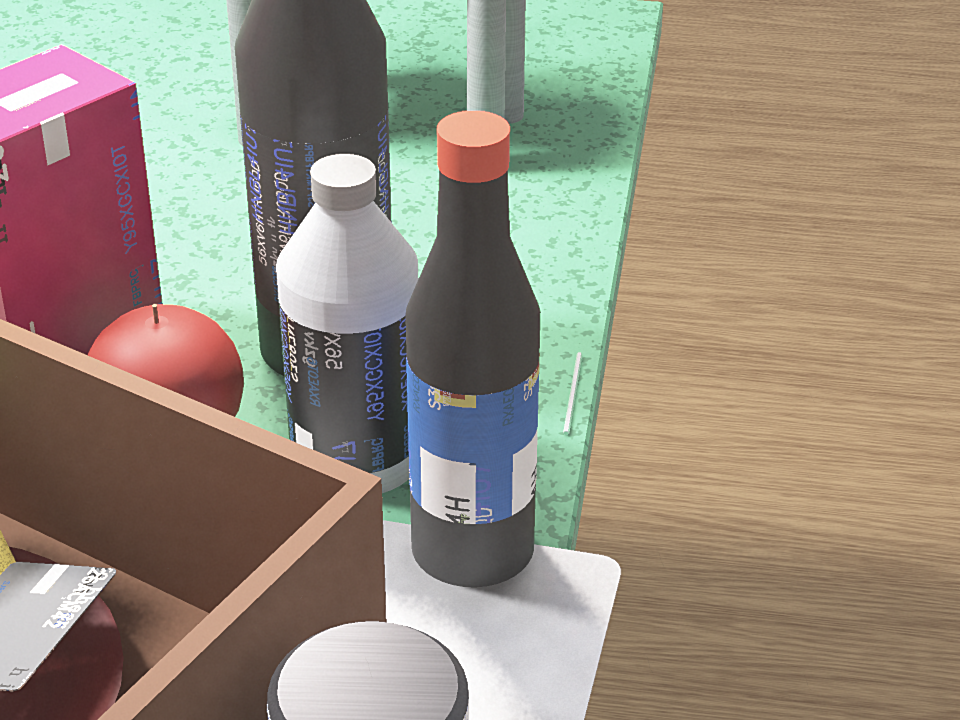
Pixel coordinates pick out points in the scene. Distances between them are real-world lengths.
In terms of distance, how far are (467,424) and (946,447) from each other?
5.362ft

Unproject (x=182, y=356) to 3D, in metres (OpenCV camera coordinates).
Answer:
(-0.147, -0.002, 0.908)

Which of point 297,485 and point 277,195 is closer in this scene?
point 297,485

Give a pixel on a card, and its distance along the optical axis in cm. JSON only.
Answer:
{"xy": [41, 613], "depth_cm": 78.0}

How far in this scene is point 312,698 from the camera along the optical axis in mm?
668

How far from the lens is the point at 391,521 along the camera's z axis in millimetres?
913

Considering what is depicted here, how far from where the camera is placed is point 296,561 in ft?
2.337

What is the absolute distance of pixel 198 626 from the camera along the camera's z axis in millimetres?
683

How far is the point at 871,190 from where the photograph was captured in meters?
2.837

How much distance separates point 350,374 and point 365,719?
0.833ft

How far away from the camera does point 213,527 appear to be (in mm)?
817

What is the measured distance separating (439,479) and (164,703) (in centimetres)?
21.2

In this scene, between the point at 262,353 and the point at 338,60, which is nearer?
the point at 338,60

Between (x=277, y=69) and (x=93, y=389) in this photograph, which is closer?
(x=93, y=389)

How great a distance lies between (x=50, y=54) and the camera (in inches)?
37.83

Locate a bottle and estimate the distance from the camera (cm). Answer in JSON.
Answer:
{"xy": [473, 371], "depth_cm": 79.7}

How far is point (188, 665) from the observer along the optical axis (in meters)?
0.668

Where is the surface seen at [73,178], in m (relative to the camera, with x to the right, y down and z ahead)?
(-0.206, -0.092, 0.933)

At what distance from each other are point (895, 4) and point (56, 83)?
266.6 centimetres
